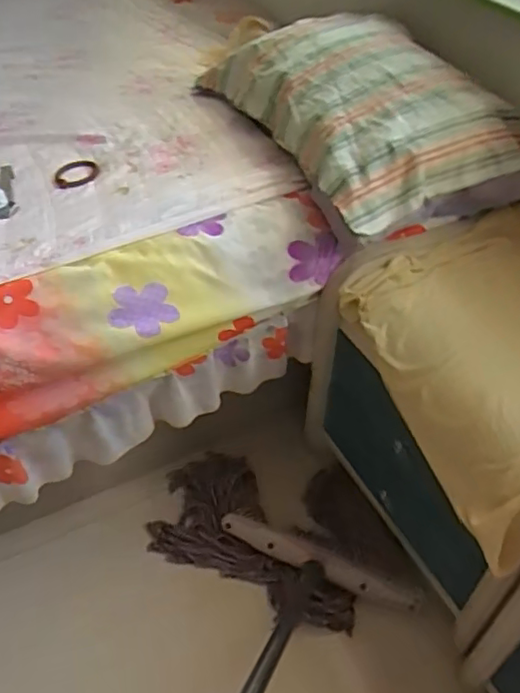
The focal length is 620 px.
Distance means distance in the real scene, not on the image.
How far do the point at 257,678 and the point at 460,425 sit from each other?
384 mm

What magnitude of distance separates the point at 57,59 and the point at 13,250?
0.717 metres

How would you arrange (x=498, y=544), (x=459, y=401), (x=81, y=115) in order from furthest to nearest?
1. (x=81, y=115)
2. (x=459, y=401)
3. (x=498, y=544)

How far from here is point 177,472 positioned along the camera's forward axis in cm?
120.0

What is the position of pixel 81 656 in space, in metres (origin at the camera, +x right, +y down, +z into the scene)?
(-0.295, 0.513, 1.028)

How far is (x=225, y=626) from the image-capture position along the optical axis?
1044mm

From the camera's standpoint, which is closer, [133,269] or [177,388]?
[133,269]

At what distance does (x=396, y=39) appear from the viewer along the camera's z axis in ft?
3.364

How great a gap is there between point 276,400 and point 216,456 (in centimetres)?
17.0

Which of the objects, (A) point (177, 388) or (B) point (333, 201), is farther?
(A) point (177, 388)

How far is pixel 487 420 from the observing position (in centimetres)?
77.6

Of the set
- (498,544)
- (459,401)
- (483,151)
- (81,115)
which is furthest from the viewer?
(81,115)

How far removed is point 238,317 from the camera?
90.9 cm

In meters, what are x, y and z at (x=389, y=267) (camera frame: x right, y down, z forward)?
(0.192, -0.117, 0.930)

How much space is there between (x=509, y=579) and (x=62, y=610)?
28.77 inches

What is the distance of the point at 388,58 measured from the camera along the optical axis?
978mm

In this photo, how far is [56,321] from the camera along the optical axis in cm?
81.4

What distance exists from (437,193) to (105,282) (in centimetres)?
49.0

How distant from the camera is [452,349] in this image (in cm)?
84.4

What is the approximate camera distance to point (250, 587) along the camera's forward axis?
1.069 metres

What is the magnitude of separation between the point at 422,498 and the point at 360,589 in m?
0.203

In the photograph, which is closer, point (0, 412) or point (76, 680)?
point (0, 412)

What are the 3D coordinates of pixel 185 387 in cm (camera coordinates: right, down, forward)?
(-11.8, 6.5, 98.5)
